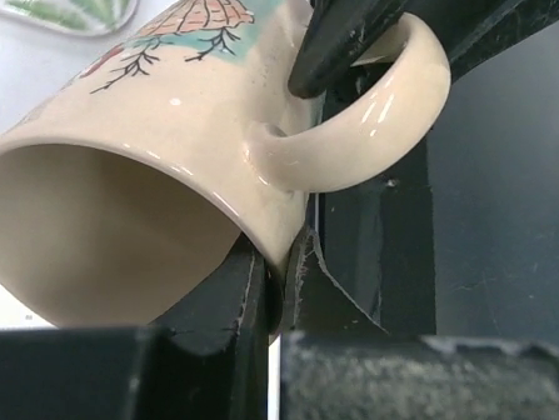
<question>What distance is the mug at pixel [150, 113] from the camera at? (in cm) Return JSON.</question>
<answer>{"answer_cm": 11.3}</answer>
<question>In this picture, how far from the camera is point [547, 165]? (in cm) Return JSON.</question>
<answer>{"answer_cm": 61.8}</answer>
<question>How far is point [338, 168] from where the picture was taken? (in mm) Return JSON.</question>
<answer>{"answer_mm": 112}</answer>
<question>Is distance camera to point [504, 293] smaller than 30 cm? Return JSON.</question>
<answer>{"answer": false}</answer>
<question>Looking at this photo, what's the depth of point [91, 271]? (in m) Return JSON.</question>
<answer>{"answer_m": 0.159}</answer>
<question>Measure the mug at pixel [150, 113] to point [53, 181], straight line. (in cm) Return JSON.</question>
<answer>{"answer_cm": 5.5}</answer>
